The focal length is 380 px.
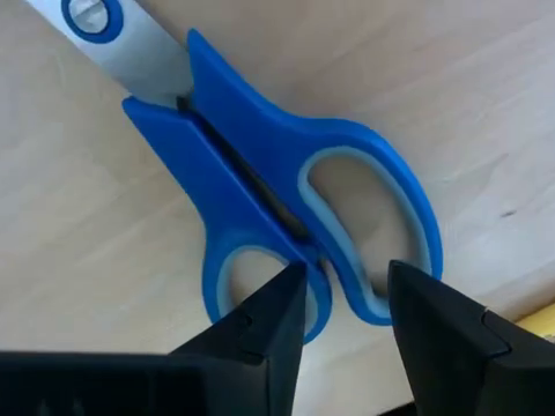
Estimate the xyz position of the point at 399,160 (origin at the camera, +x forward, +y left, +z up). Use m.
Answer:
(0.091, -0.030, 0.012)

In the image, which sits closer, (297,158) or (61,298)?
(297,158)

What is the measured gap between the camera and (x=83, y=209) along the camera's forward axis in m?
0.098

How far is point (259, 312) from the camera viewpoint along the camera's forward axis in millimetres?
73

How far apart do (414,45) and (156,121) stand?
61 mm

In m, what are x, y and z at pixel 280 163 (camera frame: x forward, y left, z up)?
(0.092, -0.001, 0.011)

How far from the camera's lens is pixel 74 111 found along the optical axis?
3.43 inches

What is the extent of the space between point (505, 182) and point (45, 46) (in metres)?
0.114

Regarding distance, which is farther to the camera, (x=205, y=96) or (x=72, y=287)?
(x=72, y=287)

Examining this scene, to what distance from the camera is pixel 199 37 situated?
81 millimetres

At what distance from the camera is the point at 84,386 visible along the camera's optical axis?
0.121 ft

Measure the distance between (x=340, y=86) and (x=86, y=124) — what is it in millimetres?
59

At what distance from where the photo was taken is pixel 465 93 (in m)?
0.085

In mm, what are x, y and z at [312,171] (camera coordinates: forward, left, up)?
(98, -9, 10)

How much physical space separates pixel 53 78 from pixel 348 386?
131 millimetres

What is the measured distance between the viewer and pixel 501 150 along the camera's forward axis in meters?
0.092

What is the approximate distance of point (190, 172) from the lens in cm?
9.5

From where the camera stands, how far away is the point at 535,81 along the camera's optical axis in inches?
3.36

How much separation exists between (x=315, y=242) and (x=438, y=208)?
36 millimetres

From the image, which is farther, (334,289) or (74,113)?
(334,289)

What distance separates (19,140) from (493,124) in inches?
4.43
